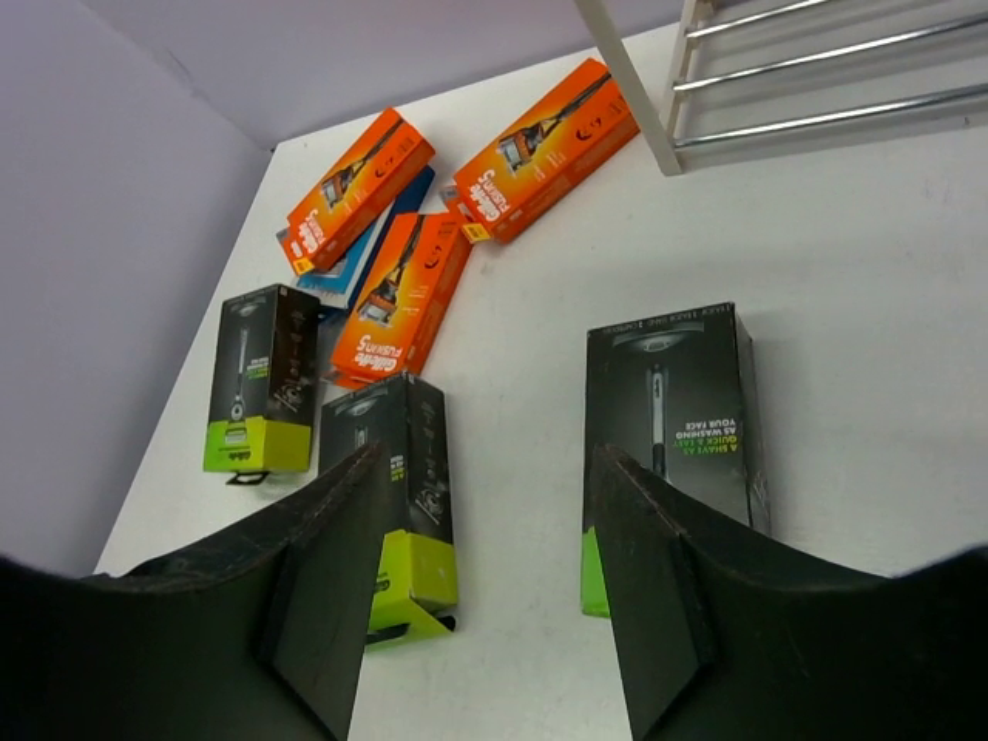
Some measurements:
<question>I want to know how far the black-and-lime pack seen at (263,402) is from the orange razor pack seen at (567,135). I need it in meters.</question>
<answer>0.374</answer>
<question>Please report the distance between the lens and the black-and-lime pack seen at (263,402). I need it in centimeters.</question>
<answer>57.3</answer>
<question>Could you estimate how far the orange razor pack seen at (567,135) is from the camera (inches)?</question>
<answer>21.5</answer>
